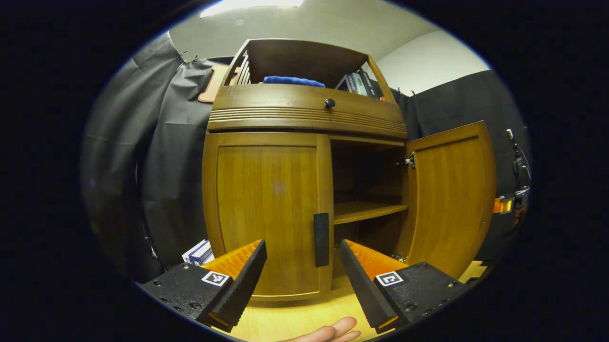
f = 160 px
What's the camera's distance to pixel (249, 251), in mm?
118
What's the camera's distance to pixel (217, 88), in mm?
600
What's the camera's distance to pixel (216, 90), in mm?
599
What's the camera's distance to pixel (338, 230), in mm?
713
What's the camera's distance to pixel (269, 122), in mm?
291
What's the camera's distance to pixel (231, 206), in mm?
256
